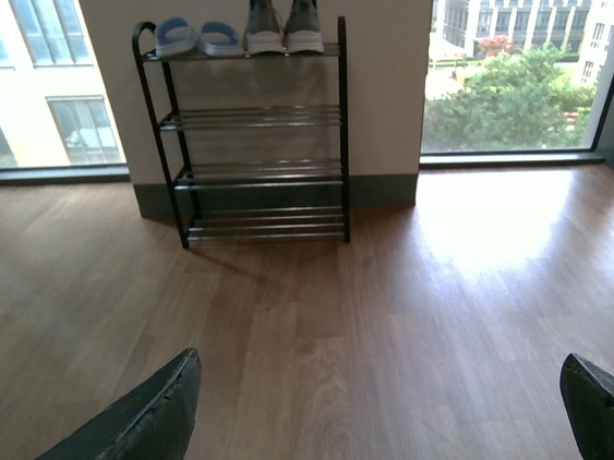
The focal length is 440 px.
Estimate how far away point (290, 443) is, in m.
0.711
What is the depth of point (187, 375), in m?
0.090
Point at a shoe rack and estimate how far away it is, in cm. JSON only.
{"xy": [325, 222], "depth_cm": 132.6}
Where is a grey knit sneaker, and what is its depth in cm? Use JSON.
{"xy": [303, 33], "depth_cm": 97.6}
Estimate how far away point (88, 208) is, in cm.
143.9
